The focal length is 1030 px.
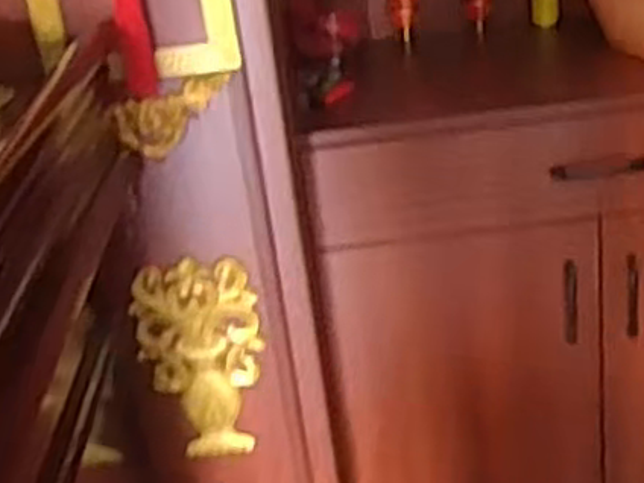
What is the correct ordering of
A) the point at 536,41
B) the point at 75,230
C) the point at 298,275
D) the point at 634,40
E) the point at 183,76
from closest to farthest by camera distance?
the point at 75,230 < the point at 183,76 < the point at 298,275 < the point at 634,40 < the point at 536,41

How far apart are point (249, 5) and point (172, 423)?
1.810 feet

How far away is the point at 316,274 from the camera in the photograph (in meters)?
1.422

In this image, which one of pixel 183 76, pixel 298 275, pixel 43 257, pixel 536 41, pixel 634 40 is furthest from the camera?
pixel 536 41

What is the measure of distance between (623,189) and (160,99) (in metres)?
0.648

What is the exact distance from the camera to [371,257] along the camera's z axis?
1428 mm

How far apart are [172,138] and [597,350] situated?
0.708 metres

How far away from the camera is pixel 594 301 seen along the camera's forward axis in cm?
146.9

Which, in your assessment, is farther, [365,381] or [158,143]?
[365,381]

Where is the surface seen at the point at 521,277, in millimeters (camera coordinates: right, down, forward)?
(281, 49, 1456)

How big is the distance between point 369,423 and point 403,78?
1.808ft

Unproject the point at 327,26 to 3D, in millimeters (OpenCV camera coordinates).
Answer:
(8, -332, 1576)

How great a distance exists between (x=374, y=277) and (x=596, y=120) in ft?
1.207

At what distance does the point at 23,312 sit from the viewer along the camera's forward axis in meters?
0.759

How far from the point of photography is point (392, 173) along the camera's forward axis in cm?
137.7

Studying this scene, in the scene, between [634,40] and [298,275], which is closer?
[298,275]

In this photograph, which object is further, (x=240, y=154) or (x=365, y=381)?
(x=365, y=381)

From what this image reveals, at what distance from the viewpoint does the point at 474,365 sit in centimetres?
151.8

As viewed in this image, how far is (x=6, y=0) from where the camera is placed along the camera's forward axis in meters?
1.152

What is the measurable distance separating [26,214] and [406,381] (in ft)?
2.752

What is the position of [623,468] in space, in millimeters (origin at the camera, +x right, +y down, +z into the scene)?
(465, 349, 1609)

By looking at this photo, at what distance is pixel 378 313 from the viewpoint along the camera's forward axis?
57.75 inches

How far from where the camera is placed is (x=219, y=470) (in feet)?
4.515
